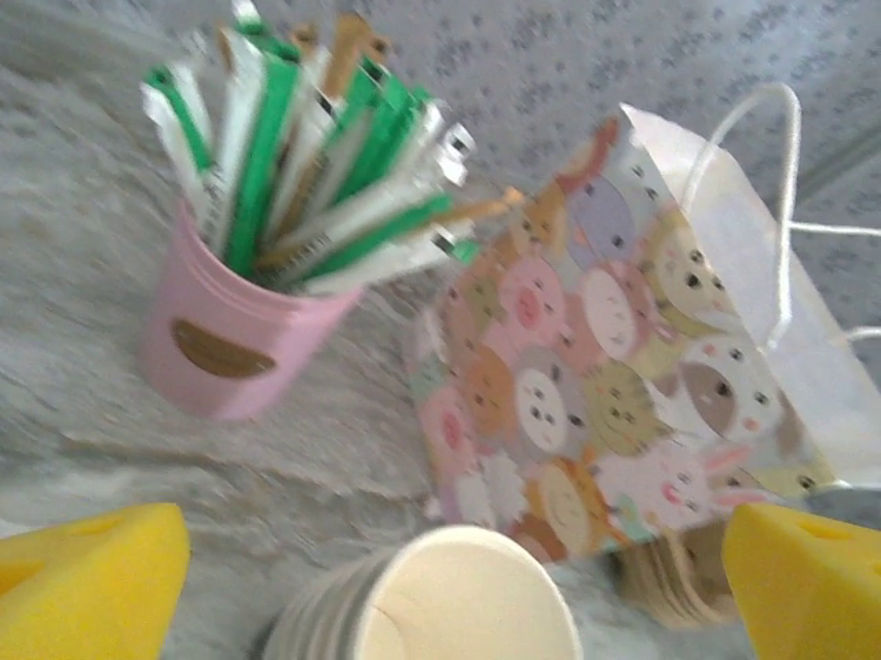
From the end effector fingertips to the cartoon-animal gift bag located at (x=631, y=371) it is 20.8 cm.
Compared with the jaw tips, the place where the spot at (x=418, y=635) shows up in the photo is lower.
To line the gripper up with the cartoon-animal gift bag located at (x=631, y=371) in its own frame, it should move 9.1 cm to the right and 6.7 cm down.
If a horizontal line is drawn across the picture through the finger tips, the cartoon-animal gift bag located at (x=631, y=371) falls above it.
